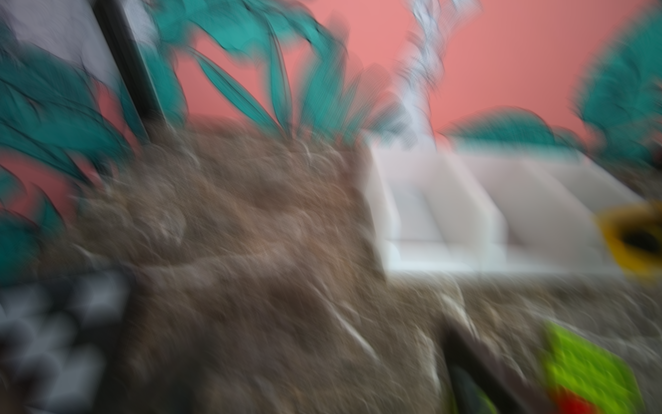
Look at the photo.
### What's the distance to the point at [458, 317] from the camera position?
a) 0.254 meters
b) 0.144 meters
a

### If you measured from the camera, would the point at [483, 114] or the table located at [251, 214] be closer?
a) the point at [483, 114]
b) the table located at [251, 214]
b

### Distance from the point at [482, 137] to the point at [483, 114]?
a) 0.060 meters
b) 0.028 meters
a

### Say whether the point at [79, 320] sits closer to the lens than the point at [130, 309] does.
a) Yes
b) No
a

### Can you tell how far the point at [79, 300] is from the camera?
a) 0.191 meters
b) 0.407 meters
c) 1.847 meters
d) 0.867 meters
a

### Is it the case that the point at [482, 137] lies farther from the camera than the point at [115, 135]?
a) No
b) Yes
b

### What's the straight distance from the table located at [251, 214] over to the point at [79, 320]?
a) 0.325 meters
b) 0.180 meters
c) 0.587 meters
b

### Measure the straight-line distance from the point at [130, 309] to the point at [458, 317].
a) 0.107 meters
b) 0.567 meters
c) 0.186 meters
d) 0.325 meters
d

